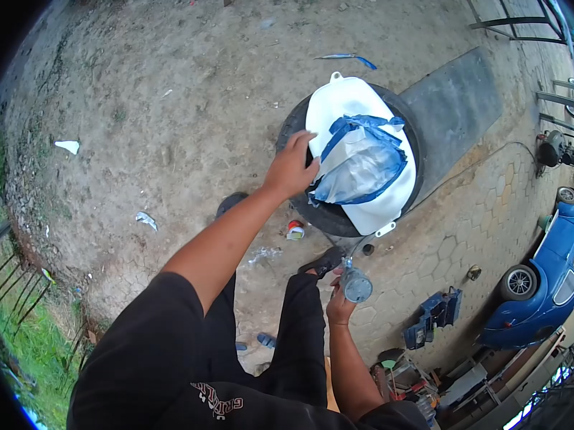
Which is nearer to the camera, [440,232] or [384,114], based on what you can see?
[384,114]

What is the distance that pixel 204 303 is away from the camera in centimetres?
29.3

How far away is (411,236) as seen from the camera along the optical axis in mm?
1238

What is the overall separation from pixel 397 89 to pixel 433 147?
16.05 inches

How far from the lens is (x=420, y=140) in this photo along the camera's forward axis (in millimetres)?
724

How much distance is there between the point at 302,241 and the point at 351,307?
0.664m

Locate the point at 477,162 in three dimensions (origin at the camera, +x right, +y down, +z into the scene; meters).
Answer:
(1.338, -0.396, 1.093)

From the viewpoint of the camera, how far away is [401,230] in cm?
123.1

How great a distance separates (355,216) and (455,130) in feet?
3.181

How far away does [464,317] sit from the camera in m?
1.773

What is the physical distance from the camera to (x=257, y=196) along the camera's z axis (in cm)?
41.9

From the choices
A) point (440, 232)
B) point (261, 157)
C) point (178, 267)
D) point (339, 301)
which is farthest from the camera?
point (440, 232)

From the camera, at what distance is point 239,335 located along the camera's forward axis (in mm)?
1327

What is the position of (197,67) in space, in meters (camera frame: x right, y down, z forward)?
(-0.397, -0.626, 0.727)

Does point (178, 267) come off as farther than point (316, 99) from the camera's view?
No

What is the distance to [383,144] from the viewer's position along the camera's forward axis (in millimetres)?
557

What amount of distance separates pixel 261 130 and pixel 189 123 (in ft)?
1.061

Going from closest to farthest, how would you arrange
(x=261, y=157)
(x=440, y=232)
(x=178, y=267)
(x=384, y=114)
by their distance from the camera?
1. (x=178, y=267)
2. (x=384, y=114)
3. (x=261, y=157)
4. (x=440, y=232)

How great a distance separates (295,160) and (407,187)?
397 millimetres

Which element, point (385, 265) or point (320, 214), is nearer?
point (320, 214)

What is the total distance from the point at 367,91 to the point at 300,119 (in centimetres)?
23.1

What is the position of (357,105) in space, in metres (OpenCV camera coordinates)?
(0.192, -0.311, 0.543)

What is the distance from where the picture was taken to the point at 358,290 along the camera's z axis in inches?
16.09
